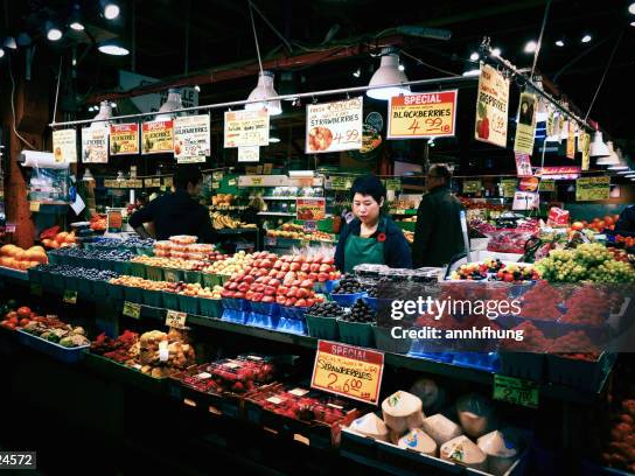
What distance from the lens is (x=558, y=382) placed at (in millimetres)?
2022

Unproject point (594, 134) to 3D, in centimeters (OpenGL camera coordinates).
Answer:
(523, 195, -916)

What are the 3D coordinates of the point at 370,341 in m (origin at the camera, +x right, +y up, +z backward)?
(0.28, -0.55, -2.56)

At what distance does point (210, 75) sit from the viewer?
26.6 feet

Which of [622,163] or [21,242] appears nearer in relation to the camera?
[21,242]

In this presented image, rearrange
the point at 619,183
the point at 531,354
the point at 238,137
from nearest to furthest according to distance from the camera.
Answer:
the point at 531,354 < the point at 238,137 < the point at 619,183

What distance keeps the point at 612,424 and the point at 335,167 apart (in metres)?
11.9

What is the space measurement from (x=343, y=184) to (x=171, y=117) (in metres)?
6.29

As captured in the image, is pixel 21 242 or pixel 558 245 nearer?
pixel 558 245

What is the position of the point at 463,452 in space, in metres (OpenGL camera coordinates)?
(0.66, -0.97, -2.20)

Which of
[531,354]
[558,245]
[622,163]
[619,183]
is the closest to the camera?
[531,354]

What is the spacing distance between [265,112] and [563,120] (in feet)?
13.5

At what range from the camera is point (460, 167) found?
2048cm

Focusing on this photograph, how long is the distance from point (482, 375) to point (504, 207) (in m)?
13.4

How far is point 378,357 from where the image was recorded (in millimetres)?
2501

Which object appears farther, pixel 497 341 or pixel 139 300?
pixel 139 300

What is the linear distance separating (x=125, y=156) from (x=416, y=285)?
61.4 feet

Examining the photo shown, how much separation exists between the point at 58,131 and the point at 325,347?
5.71 meters

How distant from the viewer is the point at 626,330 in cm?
234

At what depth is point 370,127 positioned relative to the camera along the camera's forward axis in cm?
967

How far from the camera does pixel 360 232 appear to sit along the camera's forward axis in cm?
418

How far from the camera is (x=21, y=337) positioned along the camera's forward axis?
464cm

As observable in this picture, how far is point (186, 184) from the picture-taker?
565 centimetres
